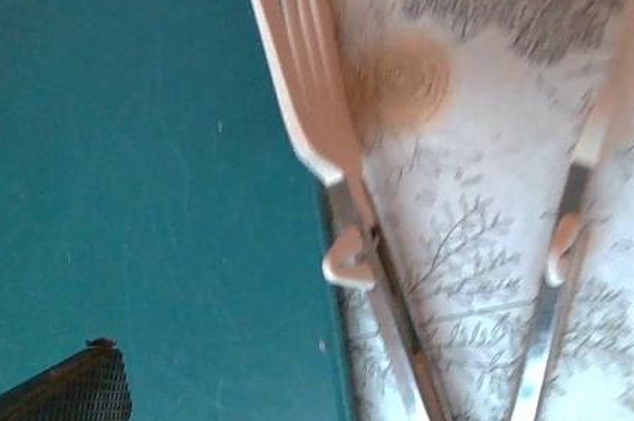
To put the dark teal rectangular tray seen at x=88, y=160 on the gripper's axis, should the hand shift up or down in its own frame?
Down.

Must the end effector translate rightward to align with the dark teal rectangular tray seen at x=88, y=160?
No.

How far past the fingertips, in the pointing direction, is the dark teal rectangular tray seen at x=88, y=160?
172 millimeters.

